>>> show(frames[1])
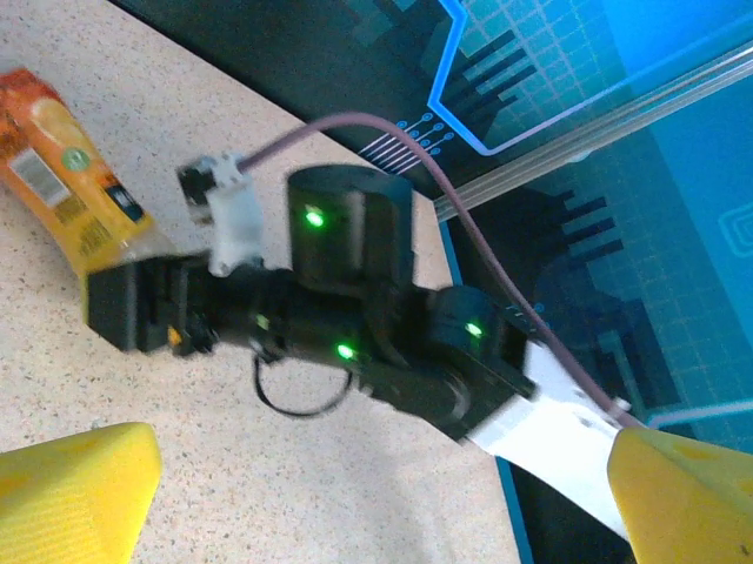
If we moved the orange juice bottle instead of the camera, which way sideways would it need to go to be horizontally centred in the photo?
Right
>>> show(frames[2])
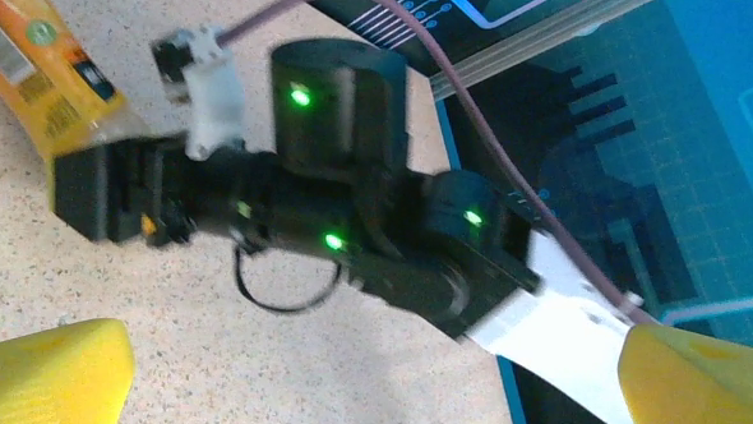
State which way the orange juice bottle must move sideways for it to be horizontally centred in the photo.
Right
